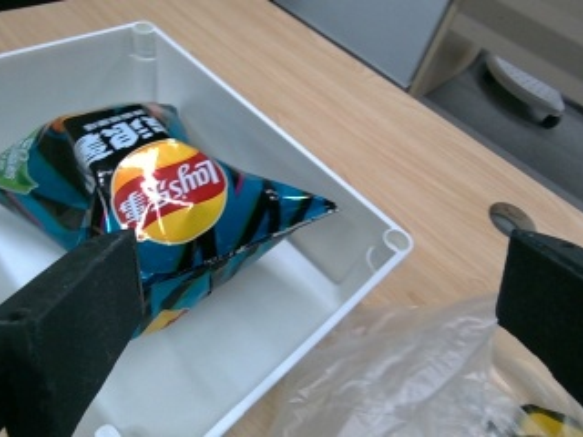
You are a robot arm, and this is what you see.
From the look of it, the point at 121,414 is 223mm from the camera.
The actual distance between the dark round grommet at 509,219 and the blue chip bag at 146,204 is close to 351mm.
Between the blue chip bag at 146,204 and the dark round grommet at 509,219, the one that comes first in depth is the blue chip bag.
Taking the point at 580,33 as the reference, the point at 514,73 is farther away by 491mm.
